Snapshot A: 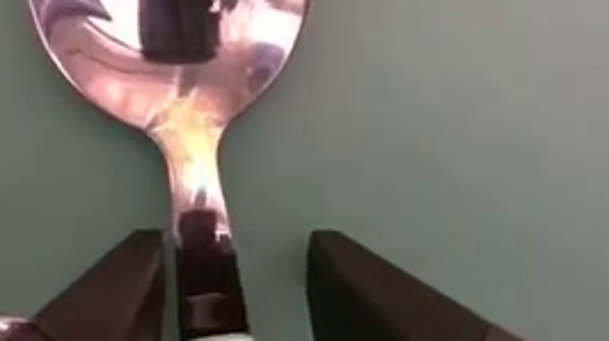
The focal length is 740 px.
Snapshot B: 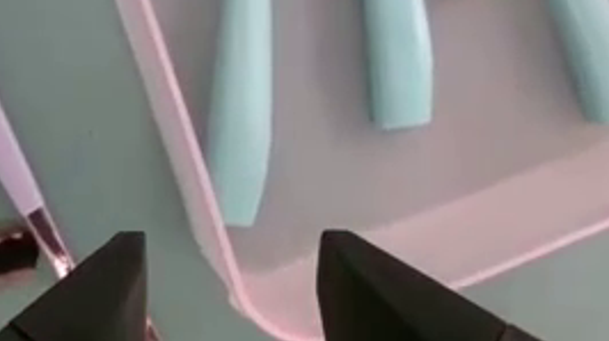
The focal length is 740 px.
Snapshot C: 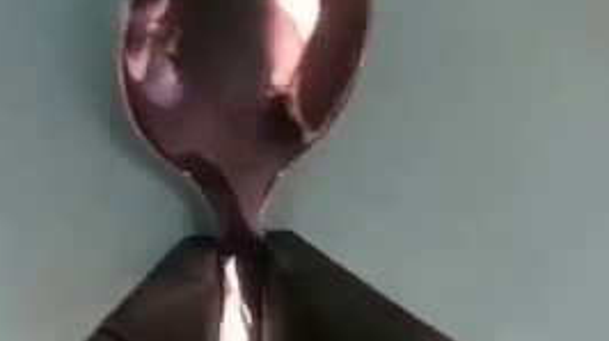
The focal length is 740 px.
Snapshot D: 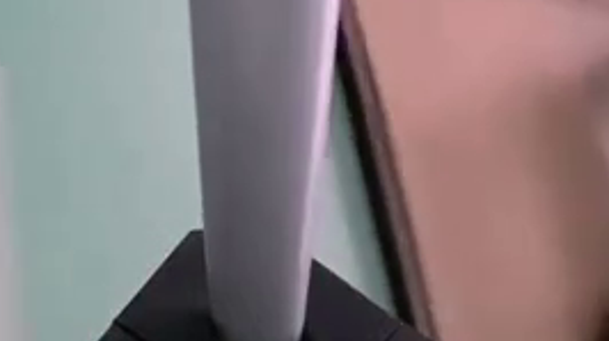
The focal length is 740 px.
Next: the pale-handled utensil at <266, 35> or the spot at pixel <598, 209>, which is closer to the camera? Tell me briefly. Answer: Going with the pale-handled utensil at <266, 35>.
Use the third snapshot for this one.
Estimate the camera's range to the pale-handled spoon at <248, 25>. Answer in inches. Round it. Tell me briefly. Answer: Around 4 in.
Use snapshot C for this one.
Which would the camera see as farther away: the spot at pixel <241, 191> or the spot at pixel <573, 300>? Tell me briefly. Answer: Farther: the spot at pixel <573, 300>
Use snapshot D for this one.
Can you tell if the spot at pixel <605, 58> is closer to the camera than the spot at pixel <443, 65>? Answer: no
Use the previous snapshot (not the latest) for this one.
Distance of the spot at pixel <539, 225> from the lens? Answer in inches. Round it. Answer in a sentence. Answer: It's roughly 4 in from the lens.
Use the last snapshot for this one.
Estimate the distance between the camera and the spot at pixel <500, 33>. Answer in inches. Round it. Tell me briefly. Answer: Around 102 in.
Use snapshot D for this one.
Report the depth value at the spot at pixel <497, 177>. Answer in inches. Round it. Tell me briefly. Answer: Approximately 91 in.
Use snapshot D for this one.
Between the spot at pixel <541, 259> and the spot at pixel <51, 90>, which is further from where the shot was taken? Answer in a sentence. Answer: My answer is the spot at pixel <541, 259>.
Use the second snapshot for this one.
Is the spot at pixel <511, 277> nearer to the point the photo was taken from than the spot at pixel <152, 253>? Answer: no
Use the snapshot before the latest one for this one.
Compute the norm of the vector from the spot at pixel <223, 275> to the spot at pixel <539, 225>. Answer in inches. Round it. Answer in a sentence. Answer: I'd say 2 in.
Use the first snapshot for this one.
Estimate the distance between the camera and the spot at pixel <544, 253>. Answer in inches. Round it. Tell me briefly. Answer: Close to 4 in.
